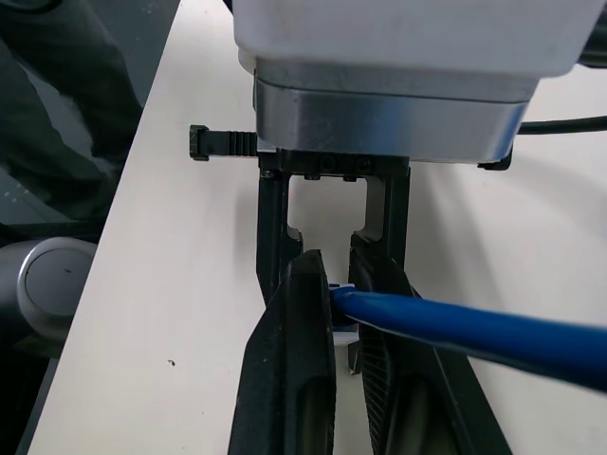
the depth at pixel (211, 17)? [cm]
Around 24.6cm
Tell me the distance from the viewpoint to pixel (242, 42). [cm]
Around 5.8cm
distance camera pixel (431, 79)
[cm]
Around 6.1cm
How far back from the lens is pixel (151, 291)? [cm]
Around 15.4cm
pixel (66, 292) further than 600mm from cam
No
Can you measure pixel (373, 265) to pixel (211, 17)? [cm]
Around 23.2cm
